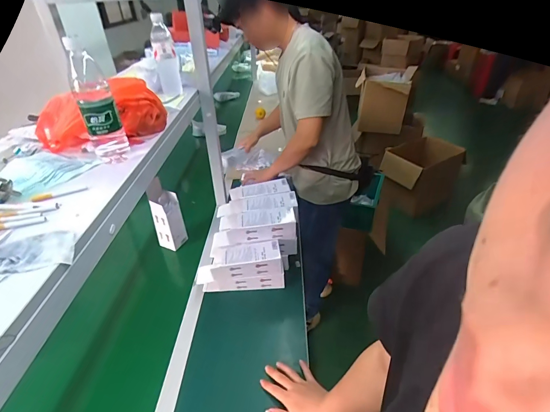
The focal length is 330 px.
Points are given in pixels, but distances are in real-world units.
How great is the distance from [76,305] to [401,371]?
1.320 meters

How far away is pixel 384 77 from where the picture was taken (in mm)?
2094

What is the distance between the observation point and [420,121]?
2.292 metres

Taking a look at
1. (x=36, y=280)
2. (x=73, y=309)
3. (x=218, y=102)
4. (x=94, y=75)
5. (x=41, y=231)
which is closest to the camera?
(x=36, y=280)

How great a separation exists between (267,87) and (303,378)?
6.827 ft

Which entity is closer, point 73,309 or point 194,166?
point 73,309

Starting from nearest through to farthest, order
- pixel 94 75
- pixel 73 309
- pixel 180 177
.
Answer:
pixel 94 75
pixel 73 309
pixel 180 177

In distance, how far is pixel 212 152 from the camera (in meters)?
1.159

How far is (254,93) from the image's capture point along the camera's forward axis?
2185mm

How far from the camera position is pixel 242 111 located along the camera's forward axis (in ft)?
7.279

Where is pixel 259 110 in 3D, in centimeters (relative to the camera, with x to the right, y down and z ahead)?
(-8.6, -53.9, 183.4)

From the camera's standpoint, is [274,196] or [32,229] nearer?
[32,229]

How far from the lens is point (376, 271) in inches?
69.35

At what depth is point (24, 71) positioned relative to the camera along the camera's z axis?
107.7 centimetres

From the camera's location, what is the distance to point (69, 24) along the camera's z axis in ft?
5.903

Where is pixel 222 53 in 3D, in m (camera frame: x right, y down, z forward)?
(-0.232, -0.684, 1.450)

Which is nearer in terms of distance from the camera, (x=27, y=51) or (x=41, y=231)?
(x=41, y=231)

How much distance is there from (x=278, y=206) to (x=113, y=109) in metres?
0.513

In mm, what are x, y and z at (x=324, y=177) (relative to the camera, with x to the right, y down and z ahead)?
(186, -108, 1224)

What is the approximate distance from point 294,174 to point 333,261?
1.989ft

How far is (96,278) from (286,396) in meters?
0.953

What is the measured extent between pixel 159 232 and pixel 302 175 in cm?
56.2

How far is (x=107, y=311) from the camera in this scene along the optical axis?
4.288 ft
